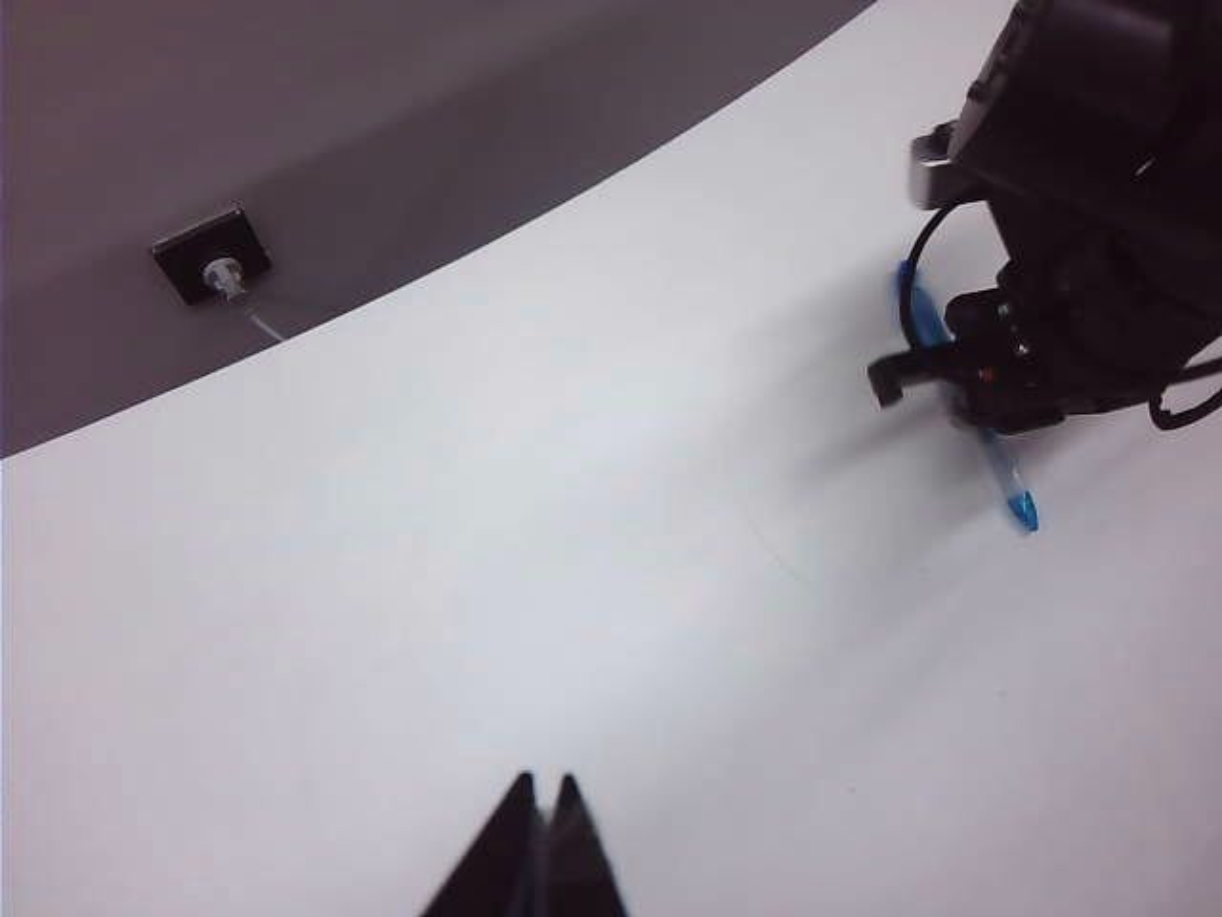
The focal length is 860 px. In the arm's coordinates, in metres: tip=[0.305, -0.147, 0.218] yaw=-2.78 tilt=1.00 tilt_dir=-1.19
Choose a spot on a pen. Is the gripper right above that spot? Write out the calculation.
Pen: at (1012, 493)
Where the gripper would land: (610, 892)
Error right in the picture ≈ 0.183 m
Error up in the picture ≈ 0.170 m
Picture right, in the arm's axes = (cos(yaw), sin(yaw)) = (cos(-2.78), sin(-2.78)) = (-0.935, -0.354)
Picture up, in the arm's axes = (-sin(yaw), cos(yaw)) = (0.354, -0.935)
Move = error right × picture right + error up × picture up = 0.183 × (-0.935, -0.354) + 0.170 × (0.354, -0.935) = (-0.111, -0.224) m
Target = tip + move = (0.305, -0.147) + (-0.111, -0.224) = (0.194, -0.371) m
Distance to move = √((-0.111)² + (-0.224)²) = 0.250 m
Lined up (within 0.02 m)? 0.250 ≥ 0.02, so no
